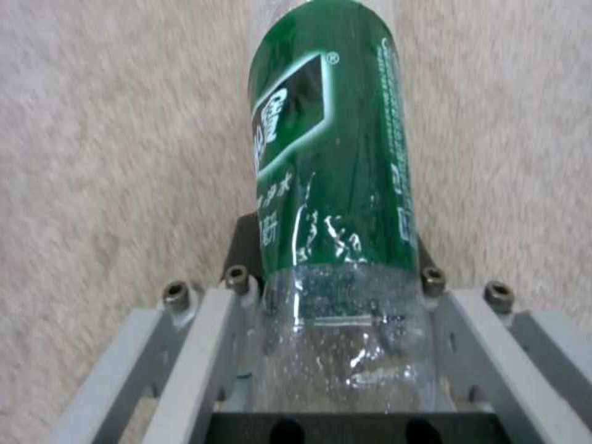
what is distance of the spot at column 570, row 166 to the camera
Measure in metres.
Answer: I'd estimate 0.151 metres.
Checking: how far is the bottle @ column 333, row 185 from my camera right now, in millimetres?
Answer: 88 millimetres.
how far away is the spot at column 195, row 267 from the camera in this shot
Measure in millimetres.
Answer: The camera is 131 millimetres from the spot at column 195, row 267.
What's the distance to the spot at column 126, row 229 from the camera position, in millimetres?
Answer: The spot at column 126, row 229 sits about 131 millimetres away.
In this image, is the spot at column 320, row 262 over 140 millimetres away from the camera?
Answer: No
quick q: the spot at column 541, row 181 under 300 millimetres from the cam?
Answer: Yes
